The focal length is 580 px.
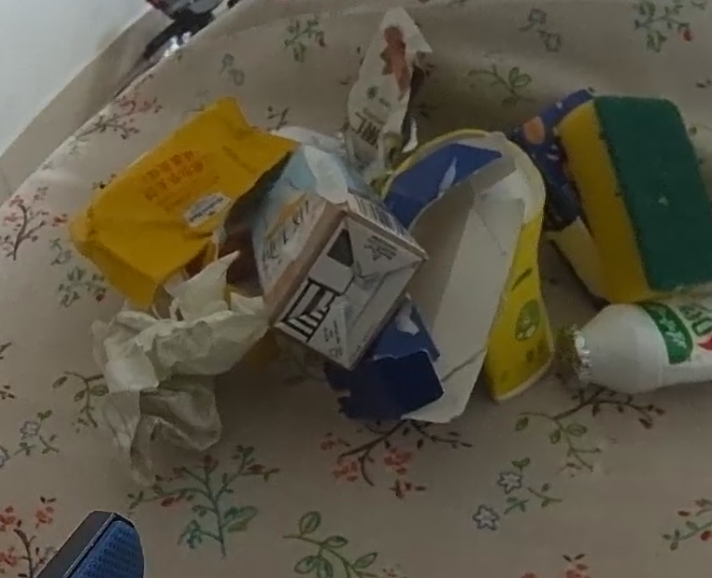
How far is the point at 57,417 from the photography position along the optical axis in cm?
27.3

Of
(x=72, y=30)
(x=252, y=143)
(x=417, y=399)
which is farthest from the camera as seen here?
(x=72, y=30)

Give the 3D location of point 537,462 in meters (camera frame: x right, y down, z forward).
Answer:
(0.075, 0.073, 0.249)

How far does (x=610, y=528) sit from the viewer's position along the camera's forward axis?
224 mm

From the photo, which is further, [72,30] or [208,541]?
[72,30]

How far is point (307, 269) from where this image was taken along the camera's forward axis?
0.196 meters

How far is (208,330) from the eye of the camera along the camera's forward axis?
0.676ft

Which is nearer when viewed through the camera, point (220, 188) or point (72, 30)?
point (220, 188)

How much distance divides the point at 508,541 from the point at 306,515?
3.14 inches

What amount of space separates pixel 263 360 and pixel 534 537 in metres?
0.144

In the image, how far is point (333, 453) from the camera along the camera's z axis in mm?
258

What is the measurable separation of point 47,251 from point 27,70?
0.693m

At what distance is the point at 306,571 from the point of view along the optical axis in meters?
0.219

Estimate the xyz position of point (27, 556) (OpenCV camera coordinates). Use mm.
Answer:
(-141, 109, 220)

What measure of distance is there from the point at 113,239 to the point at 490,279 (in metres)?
0.151

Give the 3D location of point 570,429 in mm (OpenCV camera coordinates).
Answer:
(92, 62, 258)

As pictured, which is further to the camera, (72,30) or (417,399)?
(72,30)

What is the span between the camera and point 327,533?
0.231 meters

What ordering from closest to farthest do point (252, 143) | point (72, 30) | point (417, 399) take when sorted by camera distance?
point (417, 399) → point (252, 143) → point (72, 30)

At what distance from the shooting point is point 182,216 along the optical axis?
0.257 m

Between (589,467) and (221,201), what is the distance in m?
0.192

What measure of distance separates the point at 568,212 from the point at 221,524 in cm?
20.0

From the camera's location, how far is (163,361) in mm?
205
